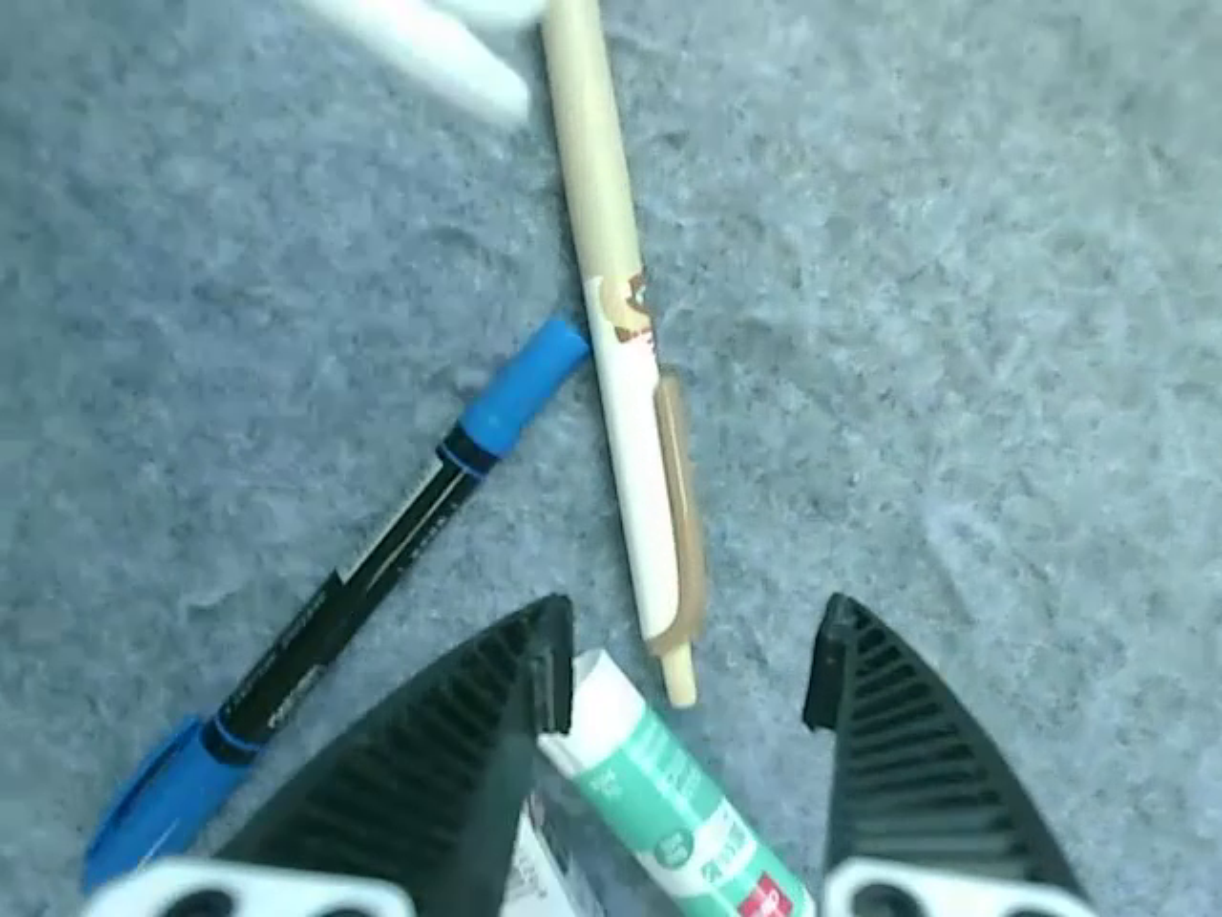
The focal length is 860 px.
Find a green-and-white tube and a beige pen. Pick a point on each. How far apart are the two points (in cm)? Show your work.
Green-and-white tube: at (669, 805), depth ≈ 14.9 cm
Beige pen: at (621, 325), depth ≈ 14.7 cm
Offset across the image ≈ 8.3 cm
Depth offset = 14.9 - 14.7 = 0.2 cm
Total distance = √(offset across the image² + depth offset²) = √(8.3² + 0.2²) = 8.3 cm
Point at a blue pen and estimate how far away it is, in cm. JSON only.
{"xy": [354, 583], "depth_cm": 15.6}
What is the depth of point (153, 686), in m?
0.165
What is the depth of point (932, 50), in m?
0.153
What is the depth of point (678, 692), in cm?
15.9
